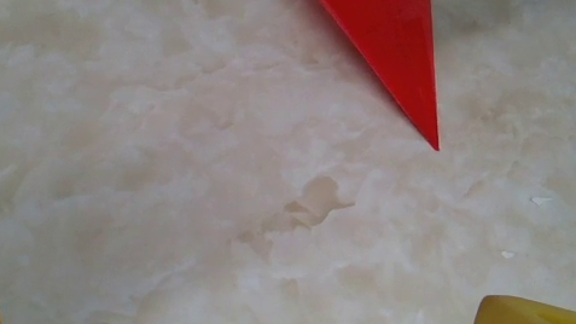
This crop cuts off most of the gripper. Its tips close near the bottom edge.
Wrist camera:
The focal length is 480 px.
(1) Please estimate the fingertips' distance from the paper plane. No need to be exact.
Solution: ~29 centimeters
